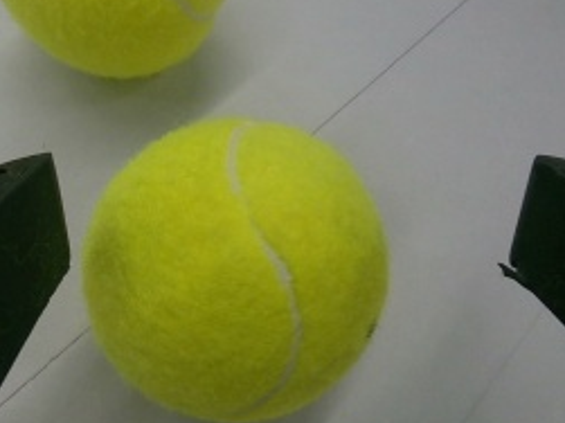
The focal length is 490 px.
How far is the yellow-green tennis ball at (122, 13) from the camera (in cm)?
13.1
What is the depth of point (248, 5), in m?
0.18
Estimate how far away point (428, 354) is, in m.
0.14
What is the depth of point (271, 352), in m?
0.09
